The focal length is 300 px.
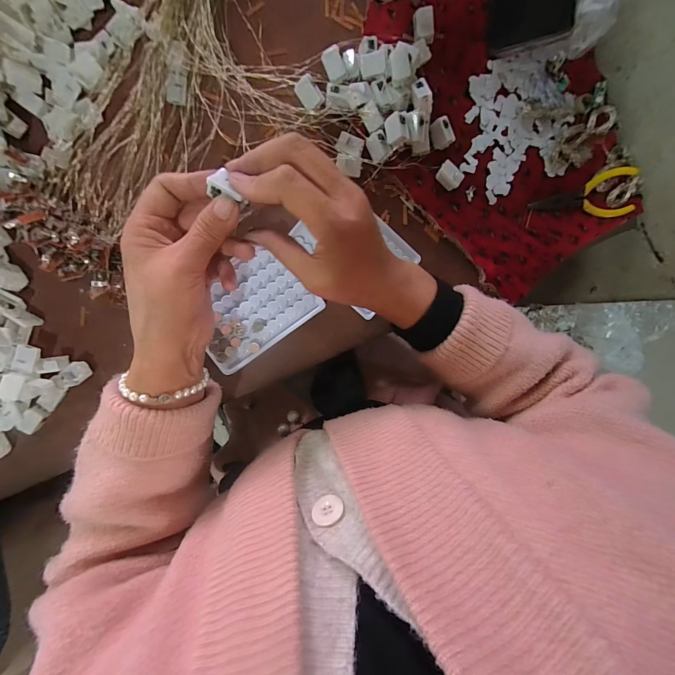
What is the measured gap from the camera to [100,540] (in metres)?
0.253

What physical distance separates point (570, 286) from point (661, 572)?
50.1cm

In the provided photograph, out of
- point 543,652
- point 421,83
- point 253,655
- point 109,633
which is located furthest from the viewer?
point 421,83

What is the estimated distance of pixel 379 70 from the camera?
307 millimetres

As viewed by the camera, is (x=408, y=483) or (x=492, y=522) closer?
(x=492, y=522)

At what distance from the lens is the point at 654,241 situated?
375 mm

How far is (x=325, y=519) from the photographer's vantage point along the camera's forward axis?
227 millimetres

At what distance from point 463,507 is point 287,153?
25.0 cm

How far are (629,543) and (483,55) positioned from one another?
0.455 metres

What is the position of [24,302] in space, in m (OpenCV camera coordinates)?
(-0.340, -0.038, 0.331)

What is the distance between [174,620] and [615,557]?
9.99 inches

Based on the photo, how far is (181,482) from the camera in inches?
10.77

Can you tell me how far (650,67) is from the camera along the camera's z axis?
0.313 m

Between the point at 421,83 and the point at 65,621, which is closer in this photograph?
the point at 65,621

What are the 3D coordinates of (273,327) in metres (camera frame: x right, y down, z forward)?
(-0.069, -0.011, 0.328)

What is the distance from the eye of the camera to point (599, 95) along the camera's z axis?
33.8 cm

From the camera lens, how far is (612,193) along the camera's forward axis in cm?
35.3

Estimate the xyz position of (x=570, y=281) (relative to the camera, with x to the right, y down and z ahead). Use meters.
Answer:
(0.400, -0.096, 0.523)

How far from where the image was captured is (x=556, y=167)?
13.74 inches

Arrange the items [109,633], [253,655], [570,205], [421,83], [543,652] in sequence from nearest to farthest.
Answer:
[543,652], [253,655], [109,633], [421,83], [570,205]

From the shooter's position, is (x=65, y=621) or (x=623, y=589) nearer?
(x=623, y=589)

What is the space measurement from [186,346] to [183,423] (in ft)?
0.220

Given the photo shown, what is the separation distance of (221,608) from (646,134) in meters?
0.592
